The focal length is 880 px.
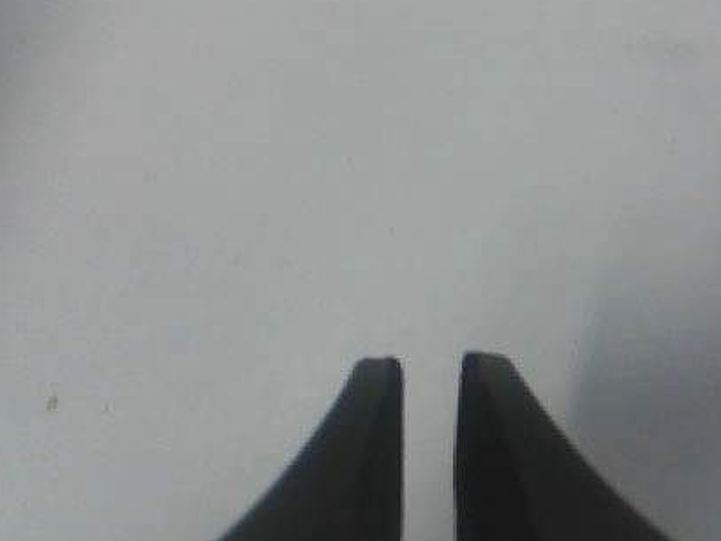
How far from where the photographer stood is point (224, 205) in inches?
9.51

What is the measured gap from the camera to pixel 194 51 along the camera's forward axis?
250 mm

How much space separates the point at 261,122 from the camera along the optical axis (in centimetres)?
24.2

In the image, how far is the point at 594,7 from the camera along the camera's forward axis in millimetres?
223

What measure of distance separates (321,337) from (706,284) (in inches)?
3.80

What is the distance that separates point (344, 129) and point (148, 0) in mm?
73

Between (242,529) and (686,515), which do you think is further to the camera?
(686,515)

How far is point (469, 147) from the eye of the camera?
22.7 cm

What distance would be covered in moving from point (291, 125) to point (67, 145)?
0.218ft

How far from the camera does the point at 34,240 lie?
255 millimetres

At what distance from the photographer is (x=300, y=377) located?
0.756 feet

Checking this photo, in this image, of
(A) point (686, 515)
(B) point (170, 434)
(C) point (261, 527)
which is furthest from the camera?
(B) point (170, 434)

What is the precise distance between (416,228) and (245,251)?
47 mm

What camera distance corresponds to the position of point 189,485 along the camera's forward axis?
0.770 ft

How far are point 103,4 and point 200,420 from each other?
0.406ft

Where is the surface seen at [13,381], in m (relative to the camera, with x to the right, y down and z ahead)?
(-0.094, 0.029, 0.252)

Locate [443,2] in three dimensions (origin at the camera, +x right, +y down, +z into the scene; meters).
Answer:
(0.022, -0.073, 0.233)

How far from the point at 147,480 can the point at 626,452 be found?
0.398 ft

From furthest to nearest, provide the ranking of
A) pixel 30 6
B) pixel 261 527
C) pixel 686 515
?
pixel 30 6, pixel 686 515, pixel 261 527

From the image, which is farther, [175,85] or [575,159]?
[175,85]

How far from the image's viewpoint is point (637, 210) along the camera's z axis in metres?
0.214

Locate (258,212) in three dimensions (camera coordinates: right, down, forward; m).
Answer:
(-0.027, -0.016, 0.239)

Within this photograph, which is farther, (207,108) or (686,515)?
(207,108)
